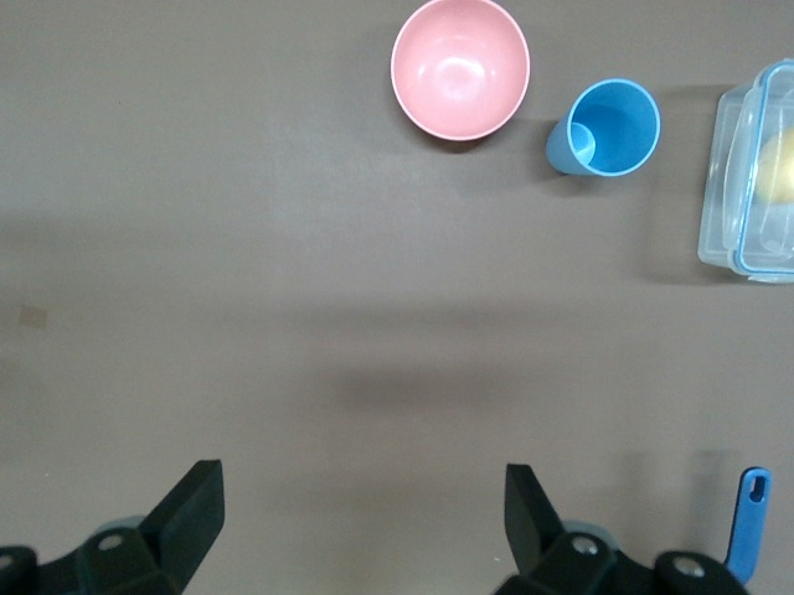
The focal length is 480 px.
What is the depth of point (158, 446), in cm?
56.9
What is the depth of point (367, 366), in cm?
55.8
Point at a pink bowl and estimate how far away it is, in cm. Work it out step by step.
Pixel: (462, 55)
Opposite edges: (391, 70), (529, 70)
Size in the image = 529 − 391 = 138 px
Physical size ≈ 13.5 cm
Depth = focal length × physical size ÷ size in the image = 480 × 13.5 ÷ 138 = 47.0 cm
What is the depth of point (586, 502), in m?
0.587
